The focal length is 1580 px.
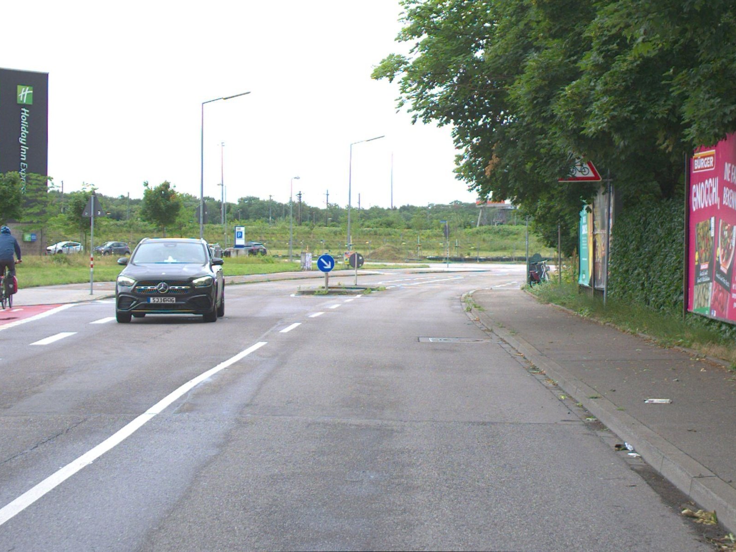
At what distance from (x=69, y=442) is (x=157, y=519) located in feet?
10.0

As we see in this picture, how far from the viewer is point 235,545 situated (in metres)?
7.83

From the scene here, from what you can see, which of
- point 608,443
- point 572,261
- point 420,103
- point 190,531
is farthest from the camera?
point 572,261

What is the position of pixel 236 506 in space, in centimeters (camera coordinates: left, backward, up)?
(75, -904, -131)

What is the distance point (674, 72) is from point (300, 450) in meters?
7.62

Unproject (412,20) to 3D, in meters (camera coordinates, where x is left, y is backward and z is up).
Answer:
(-0.82, -29.10, 4.69)

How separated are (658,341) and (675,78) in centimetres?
666

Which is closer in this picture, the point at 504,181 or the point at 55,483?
the point at 55,483

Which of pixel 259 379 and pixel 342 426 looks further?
pixel 259 379

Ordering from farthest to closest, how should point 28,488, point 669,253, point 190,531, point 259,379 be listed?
point 669,253 → point 259,379 → point 28,488 → point 190,531

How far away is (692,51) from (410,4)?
40.5 feet

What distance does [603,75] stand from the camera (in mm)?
17493

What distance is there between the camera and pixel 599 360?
63.4 ft

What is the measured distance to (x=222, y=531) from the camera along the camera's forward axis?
8272mm

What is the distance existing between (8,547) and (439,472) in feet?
11.6

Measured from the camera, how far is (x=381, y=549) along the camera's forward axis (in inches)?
305

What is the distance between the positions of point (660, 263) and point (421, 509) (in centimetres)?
1962

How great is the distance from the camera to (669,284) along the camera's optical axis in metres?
26.5

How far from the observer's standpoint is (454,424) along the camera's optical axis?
13.2m

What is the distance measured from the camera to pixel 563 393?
16134mm

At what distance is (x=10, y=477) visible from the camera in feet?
32.3

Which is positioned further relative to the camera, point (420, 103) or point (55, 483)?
point (420, 103)

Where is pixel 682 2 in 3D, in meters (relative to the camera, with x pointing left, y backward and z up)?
(-2.62, -13.10, 2.27)
